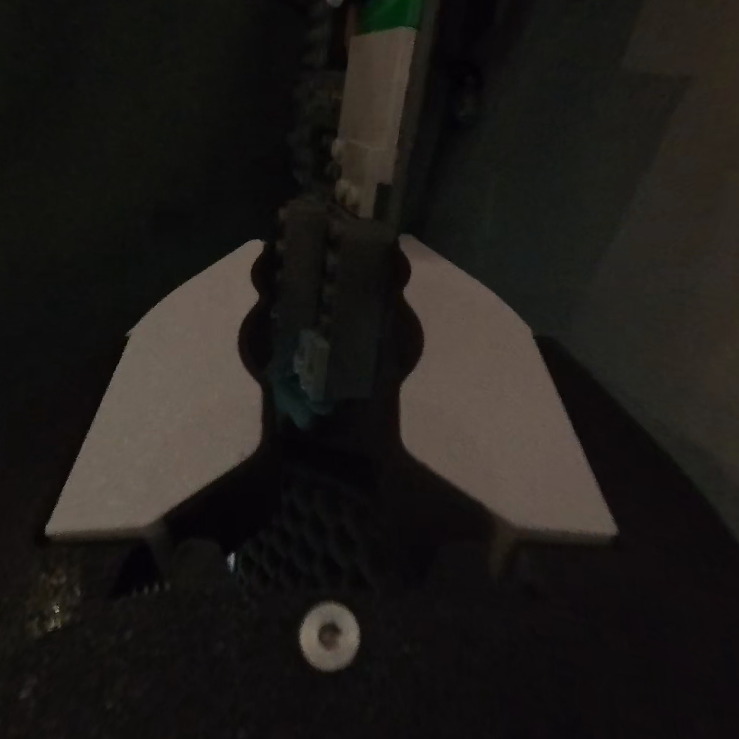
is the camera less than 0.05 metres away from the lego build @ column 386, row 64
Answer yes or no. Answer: no
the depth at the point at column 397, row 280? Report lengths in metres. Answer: Estimated at 0.122 metres.
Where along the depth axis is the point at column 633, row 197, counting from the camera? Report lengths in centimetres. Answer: Close to 12.8 centimetres.
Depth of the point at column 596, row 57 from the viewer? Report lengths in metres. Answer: It's 0.137 metres away.
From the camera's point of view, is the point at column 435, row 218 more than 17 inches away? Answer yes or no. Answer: no
